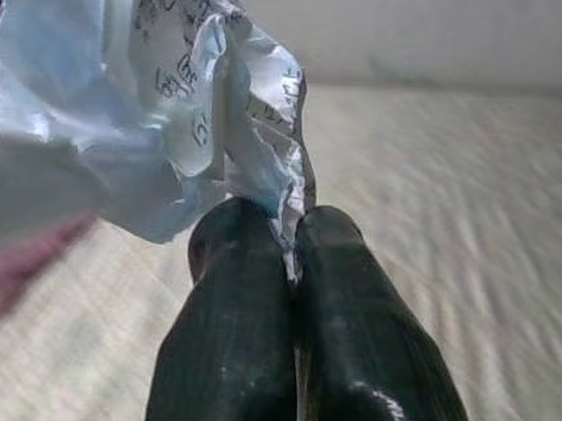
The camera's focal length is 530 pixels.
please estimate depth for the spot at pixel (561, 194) About 0.913 meters
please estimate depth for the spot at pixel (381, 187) About 0.918 meters
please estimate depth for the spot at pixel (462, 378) About 0.583 meters
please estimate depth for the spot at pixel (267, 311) About 0.067 meters
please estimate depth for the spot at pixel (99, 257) About 0.756 meters
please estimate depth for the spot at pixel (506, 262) About 0.758 meters
